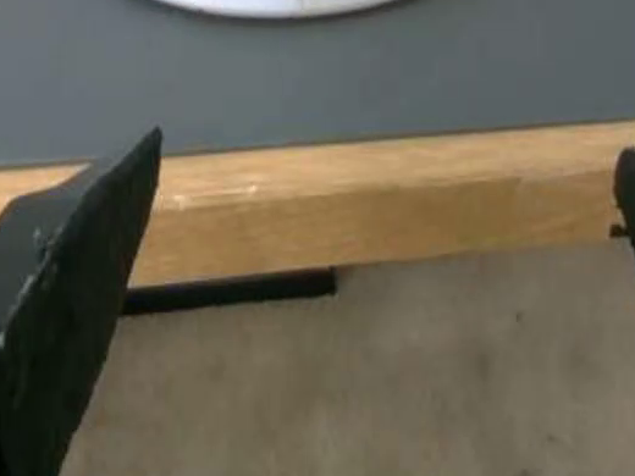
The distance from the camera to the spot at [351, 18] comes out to 20.8 cm.
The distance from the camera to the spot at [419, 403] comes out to 104.5 cm.
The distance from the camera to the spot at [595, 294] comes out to 115.7 cm.
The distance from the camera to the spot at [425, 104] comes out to 17.9 cm.
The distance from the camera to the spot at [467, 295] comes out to 117.2 cm.
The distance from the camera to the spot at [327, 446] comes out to 101.5 cm.
